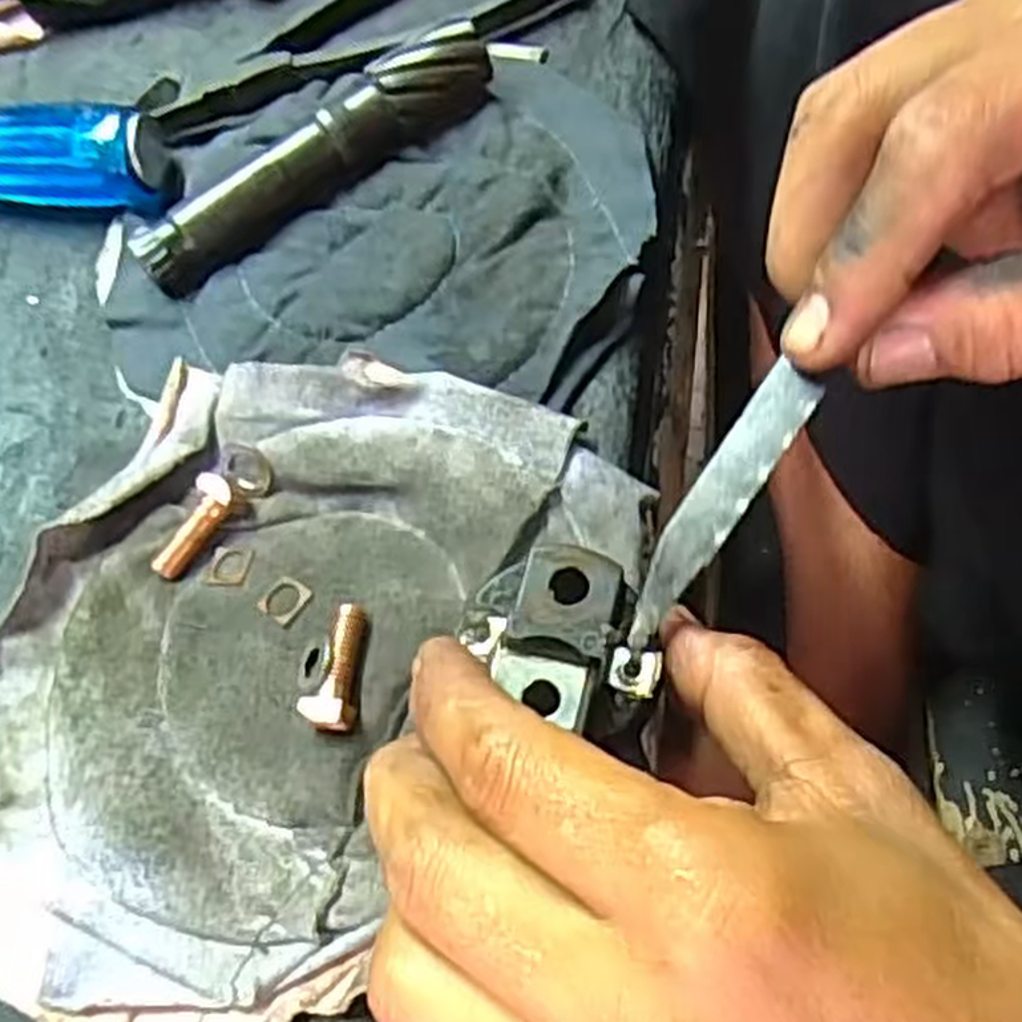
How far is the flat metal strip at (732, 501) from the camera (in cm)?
22.1
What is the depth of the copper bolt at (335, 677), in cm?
23.0
